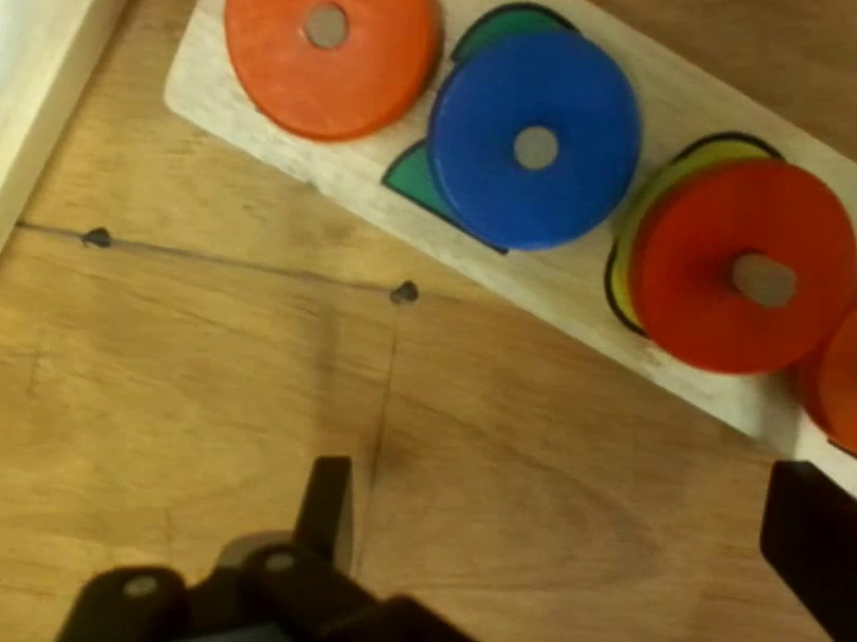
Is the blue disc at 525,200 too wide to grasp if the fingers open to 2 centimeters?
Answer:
yes
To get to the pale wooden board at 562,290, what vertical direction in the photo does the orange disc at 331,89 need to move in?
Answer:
down
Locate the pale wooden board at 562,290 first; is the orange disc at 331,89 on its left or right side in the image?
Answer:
left
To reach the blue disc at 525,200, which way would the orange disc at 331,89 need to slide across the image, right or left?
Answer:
right
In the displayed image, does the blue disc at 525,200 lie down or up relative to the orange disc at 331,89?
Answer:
down
